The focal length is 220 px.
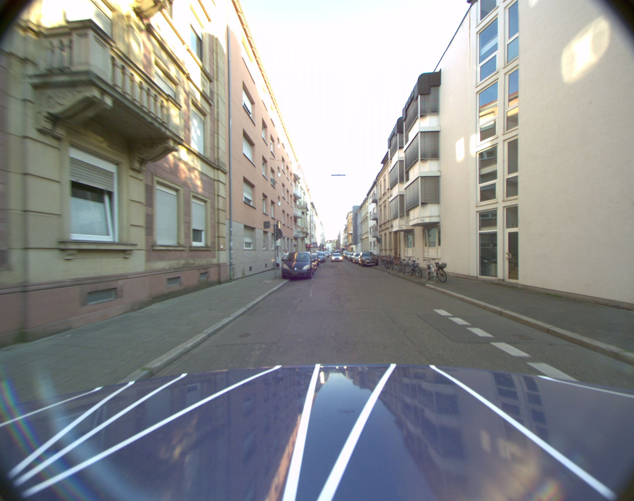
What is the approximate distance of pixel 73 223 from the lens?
456 cm

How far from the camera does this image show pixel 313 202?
53096 millimetres

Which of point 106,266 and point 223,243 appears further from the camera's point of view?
point 223,243

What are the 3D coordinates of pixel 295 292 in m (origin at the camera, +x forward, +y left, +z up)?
(9.46, 0.98, -1.70)

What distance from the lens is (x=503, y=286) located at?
29.8 feet

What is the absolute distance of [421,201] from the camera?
14.1 meters

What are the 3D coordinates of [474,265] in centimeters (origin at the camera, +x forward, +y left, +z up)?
(1082, -759, -62)

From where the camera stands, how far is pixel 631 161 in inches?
200

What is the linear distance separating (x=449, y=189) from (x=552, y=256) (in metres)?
7.18

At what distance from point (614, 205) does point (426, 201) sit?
8.92m

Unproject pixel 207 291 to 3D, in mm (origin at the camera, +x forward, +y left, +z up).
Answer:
(8732, 4335, -1508)

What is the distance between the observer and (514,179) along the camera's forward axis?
9798 mm

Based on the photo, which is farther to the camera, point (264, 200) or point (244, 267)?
point (264, 200)

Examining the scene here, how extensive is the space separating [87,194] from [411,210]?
16337 millimetres

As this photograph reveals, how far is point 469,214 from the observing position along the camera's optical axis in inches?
439

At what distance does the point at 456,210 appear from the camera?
12.3 metres

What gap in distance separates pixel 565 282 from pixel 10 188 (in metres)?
12.6

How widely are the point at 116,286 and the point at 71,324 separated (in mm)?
1040

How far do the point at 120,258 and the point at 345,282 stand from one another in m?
9.45

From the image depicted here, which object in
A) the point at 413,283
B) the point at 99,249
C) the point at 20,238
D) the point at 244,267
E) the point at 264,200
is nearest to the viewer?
the point at 20,238

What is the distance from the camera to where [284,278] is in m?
12.8

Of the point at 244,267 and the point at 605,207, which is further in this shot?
the point at 244,267

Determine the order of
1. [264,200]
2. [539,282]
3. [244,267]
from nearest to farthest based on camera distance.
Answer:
[539,282] < [244,267] < [264,200]
